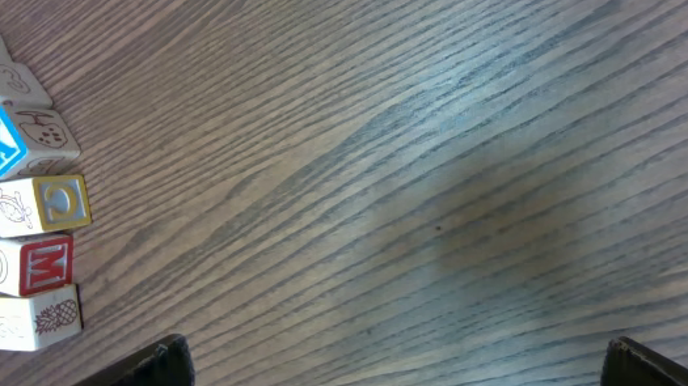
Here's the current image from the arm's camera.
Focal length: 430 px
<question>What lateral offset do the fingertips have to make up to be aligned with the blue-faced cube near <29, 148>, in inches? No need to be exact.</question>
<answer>8 inches to the left</answer>
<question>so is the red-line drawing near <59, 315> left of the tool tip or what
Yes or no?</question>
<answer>Yes</answer>
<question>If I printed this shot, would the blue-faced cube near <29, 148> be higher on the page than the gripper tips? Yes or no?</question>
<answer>Yes</answer>
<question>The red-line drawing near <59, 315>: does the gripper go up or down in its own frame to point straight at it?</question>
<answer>Down</answer>
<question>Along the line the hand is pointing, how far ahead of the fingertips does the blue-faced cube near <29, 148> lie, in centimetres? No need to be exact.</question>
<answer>14 centimetres</answer>
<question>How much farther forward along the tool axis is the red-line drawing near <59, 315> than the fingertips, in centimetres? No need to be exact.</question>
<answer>12 centimetres</answer>
